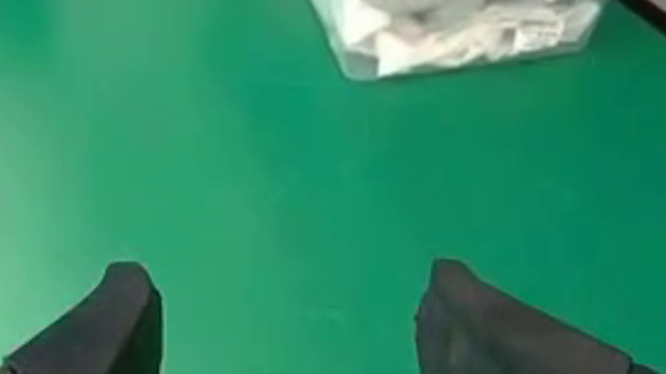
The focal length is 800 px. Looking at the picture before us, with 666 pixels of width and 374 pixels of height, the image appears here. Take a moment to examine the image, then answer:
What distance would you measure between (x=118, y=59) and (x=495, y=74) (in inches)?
8.38

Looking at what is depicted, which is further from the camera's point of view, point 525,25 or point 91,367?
point 525,25

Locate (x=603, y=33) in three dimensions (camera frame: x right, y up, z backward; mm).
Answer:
(154, 90, -486)

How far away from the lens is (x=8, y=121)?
1.329 ft

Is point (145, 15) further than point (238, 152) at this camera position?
Yes

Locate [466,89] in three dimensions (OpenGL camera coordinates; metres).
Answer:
(0.070, 0.053, -0.444)

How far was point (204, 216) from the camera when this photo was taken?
0.37 m

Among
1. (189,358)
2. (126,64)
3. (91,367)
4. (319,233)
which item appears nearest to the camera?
(91,367)

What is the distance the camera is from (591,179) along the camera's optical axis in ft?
1.31

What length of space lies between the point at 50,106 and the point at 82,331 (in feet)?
1.19

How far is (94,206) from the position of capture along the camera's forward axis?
36.6 cm

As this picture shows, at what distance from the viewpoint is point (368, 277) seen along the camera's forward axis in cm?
34.8

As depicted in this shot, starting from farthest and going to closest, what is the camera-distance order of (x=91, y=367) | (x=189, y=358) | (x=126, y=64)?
1. (x=126, y=64)
2. (x=189, y=358)
3. (x=91, y=367)

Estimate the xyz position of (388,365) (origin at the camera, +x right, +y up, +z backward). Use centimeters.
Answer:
(2.0, -7.0, -31.8)

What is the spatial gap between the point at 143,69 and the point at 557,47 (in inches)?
9.15

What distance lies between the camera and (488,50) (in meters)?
0.45

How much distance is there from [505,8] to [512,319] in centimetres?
36.6

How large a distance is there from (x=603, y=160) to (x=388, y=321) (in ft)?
0.49

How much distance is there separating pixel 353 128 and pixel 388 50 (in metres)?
0.05

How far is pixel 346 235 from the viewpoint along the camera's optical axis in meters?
0.36

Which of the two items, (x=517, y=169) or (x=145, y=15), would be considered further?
(x=145, y=15)

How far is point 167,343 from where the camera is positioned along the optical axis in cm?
31.6

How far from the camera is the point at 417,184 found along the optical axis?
0.39m
